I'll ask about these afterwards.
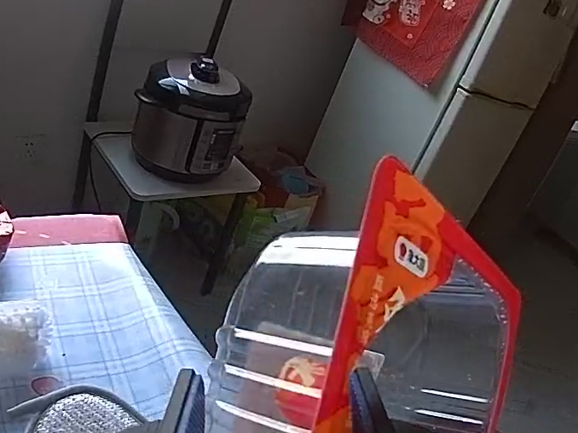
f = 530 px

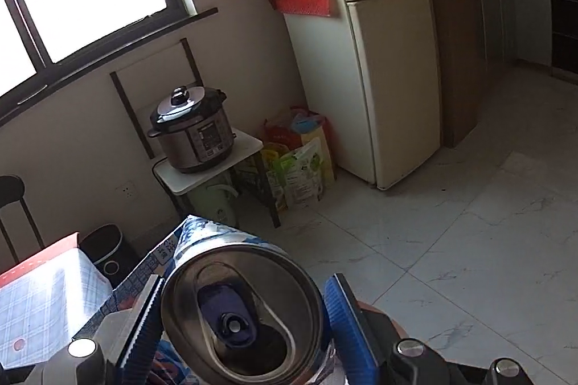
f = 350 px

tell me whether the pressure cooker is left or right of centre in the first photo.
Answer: left
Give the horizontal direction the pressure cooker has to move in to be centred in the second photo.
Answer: right
